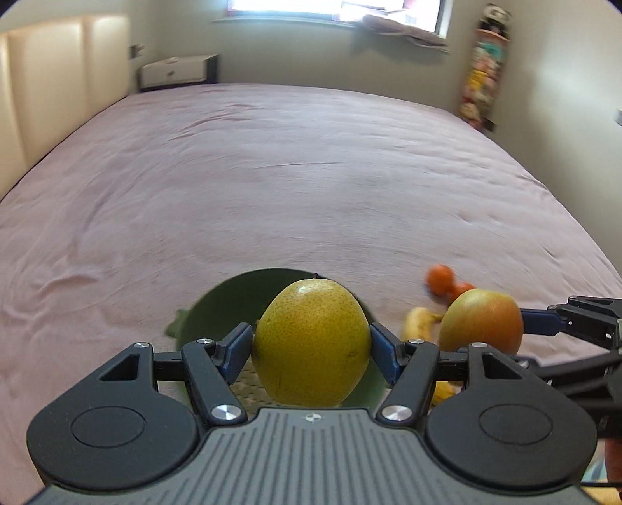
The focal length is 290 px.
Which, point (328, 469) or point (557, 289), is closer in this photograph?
point (328, 469)

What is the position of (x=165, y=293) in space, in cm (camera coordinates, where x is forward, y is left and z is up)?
(35.7, 19.9, -4.5)

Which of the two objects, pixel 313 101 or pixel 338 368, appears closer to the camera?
pixel 338 368

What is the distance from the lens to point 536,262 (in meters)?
0.50

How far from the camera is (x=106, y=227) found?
0.43 meters

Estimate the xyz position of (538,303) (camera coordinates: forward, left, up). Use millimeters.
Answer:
(413, -418, -80)

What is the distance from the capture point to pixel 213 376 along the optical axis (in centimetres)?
7.8

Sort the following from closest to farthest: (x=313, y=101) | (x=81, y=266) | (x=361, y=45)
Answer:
(x=81, y=266), (x=313, y=101), (x=361, y=45)

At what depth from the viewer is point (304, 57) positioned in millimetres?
1772

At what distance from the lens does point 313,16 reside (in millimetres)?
1561

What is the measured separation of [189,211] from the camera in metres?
0.49

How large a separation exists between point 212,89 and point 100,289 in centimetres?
124.7

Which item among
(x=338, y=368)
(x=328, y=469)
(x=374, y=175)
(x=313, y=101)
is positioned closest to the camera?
(x=328, y=469)

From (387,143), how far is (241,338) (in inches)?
33.50

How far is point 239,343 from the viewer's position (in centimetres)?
11.6

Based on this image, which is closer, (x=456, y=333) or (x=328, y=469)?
(x=328, y=469)

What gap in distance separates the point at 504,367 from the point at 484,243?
534mm

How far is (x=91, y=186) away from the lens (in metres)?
0.53

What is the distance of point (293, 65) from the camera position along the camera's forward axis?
180.3cm

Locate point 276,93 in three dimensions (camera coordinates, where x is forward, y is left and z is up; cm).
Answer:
(116.8, 16.4, 76.0)

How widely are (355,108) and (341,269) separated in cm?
94.3

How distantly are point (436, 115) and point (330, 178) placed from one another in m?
1.05

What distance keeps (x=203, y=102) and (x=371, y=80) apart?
1.48 meters
